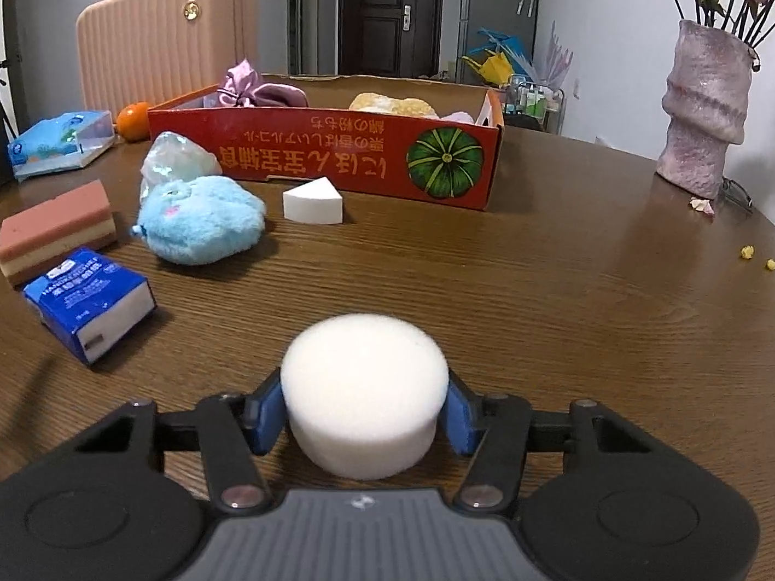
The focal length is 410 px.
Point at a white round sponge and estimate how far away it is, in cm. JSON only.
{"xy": [364, 383], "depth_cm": 11.4}
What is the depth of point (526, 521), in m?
0.048
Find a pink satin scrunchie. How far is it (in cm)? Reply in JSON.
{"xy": [243, 87], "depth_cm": 37.2}
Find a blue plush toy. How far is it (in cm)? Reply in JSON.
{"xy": [203, 220], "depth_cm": 22.5}
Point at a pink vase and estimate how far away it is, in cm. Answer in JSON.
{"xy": [692, 141], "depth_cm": 39.6}
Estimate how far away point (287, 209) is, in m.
0.292
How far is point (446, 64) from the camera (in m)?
4.177
